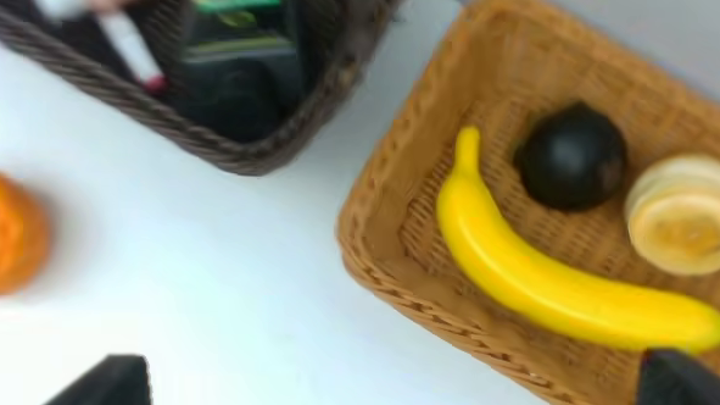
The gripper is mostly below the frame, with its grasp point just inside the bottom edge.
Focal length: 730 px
Estimate the sideways and vertical offset of the green bottle @ [241, 40] from the gripper's line of sight. Report lengths in inches.
Answer:
left: 3.0; up: 0.0
In the direction the gripper is pointing, how far off is the green bottle @ [241, 40] (inches)? Leave out the unit.
Answer:
12.4
How far must the end effector move forward until its tips are level with the marker @ [132, 49] (inches)? Leave out the unit.
Answer:
13.6
does the gripper need to shift right to line up with the marker @ [132, 49]
Return a boolean.
Answer:
False
